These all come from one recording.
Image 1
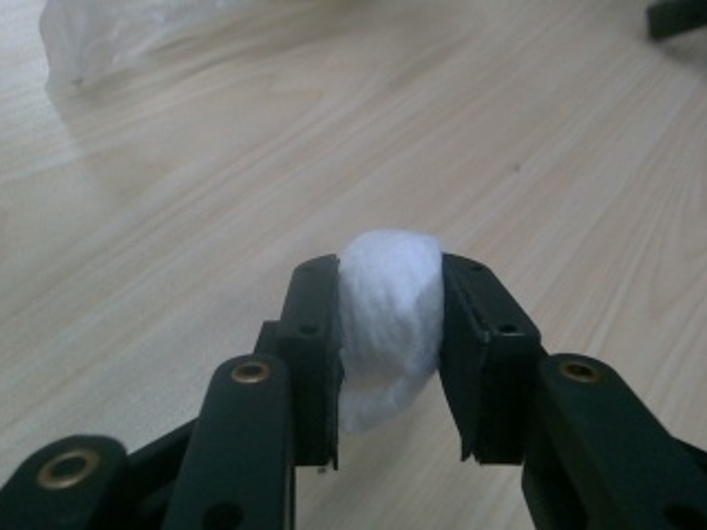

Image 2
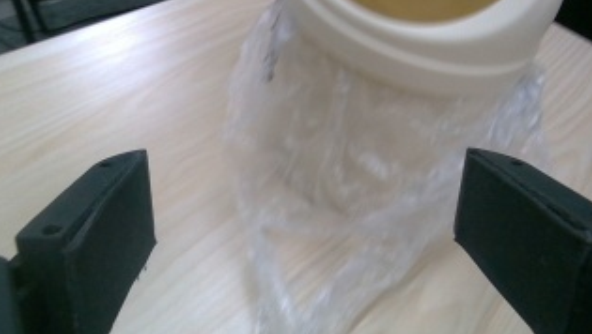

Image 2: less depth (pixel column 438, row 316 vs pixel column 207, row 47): Pixel column 438, row 316.
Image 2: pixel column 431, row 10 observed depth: 20.3 centimeters.
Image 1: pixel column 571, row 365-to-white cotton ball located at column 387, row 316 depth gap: 2.1 centimeters.
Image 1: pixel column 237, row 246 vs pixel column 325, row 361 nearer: Pixel column 325, row 361.
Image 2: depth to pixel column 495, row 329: 25.7 centimeters.
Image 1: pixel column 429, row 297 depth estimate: 9.6 centimeters.
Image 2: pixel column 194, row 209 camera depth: 26.5 centimeters.
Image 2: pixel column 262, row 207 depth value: 23.3 centimeters.
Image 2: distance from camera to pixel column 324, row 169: 21.2 centimeters.
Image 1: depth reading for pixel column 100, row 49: 19.4 centimeters.
